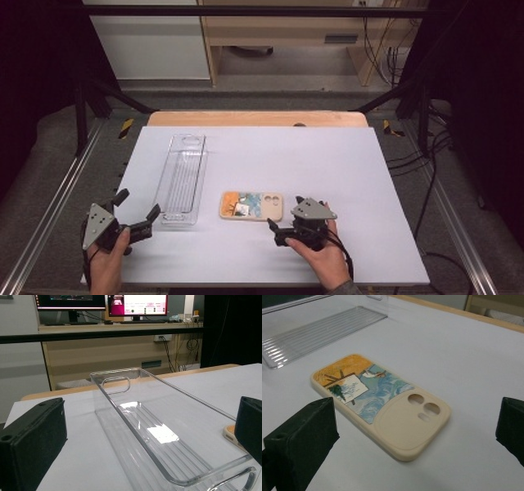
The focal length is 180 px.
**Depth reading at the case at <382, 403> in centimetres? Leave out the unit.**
19.6

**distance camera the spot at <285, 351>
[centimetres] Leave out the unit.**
28.6

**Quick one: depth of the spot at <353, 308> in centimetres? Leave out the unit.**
38.1

